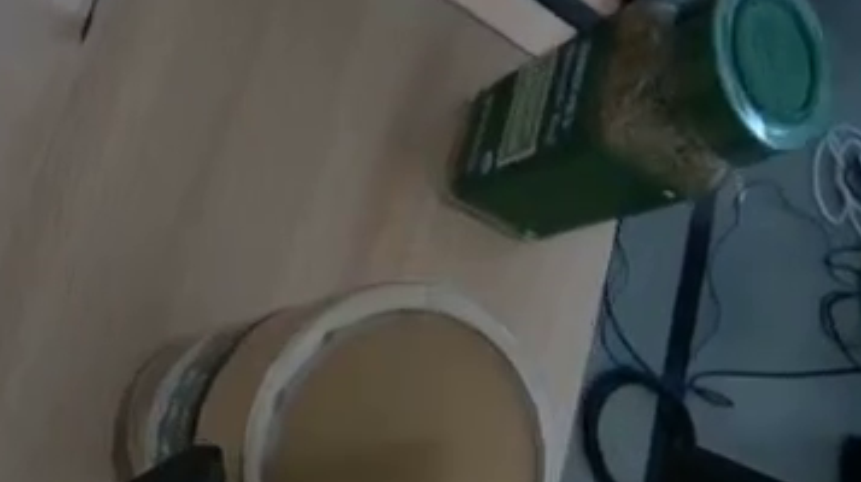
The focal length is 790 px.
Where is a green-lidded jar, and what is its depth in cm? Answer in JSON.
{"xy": [611, 133], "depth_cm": 19.9}
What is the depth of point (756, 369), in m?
1.76
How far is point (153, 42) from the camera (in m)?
0.22
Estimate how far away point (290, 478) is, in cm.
11.9
